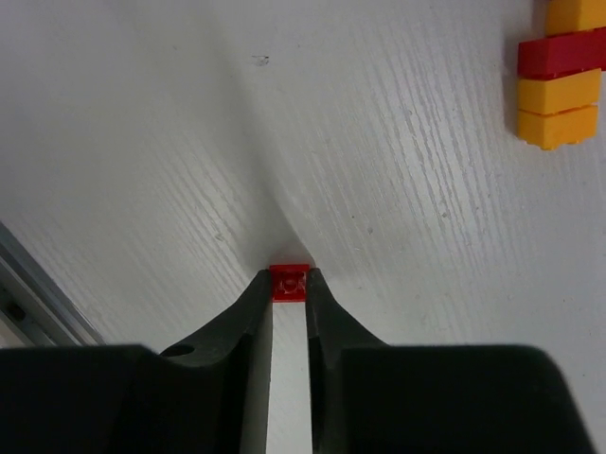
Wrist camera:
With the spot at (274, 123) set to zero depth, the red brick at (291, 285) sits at 0.025 m.
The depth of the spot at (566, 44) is 0.105 m.
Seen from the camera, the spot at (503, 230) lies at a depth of 0.145 m.
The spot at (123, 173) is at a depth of 0.133 m.
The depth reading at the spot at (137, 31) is 0.114 m.
